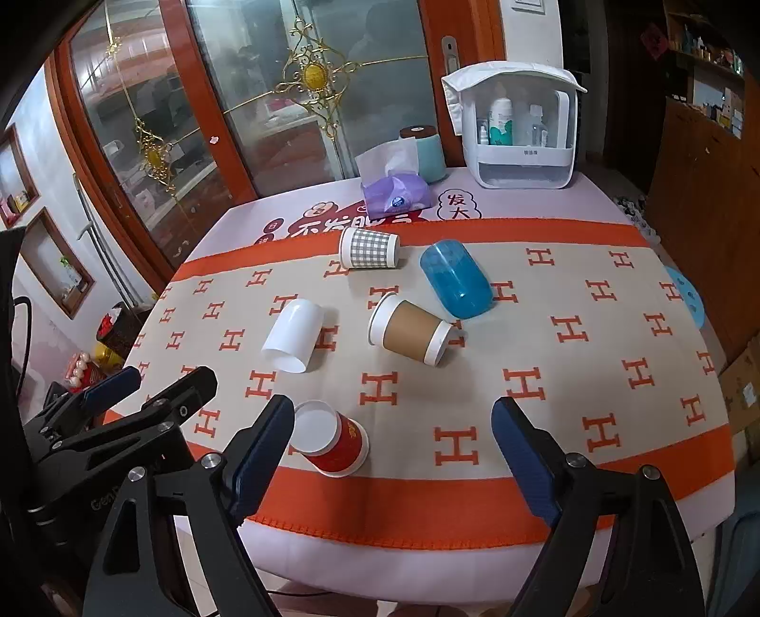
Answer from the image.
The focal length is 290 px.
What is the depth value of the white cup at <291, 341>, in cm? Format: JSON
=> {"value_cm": 35.8}
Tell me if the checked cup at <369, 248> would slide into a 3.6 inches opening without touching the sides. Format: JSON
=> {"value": true}
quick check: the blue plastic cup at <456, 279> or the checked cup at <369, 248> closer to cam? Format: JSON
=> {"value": "blue plastic cup"}
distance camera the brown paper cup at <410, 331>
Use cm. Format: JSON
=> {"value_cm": 33.0}
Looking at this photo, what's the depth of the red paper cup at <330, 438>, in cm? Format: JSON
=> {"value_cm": 24.8}
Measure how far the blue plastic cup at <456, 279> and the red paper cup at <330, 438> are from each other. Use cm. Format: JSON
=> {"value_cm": 25.2}
